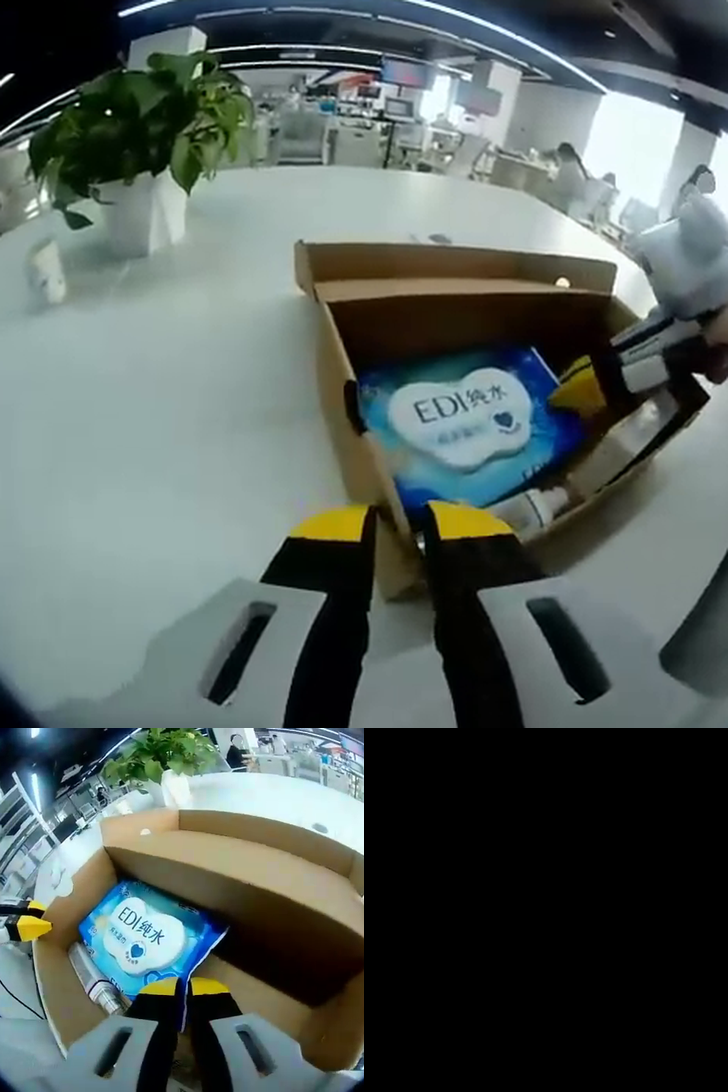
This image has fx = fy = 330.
Find the depth of the white desk at 126,440. Maybe 20.1 cm.
Find the depth of the spot at 333,211. Maybe 56.2 cm.
Find the depth of the spot at 254,325. Maybe 30.8 cm.
Find the depth of the spot at 347,322. Maybe 20.5 cm.
Find the depth of the spot at 582,422. Maybe 21.7 cm.
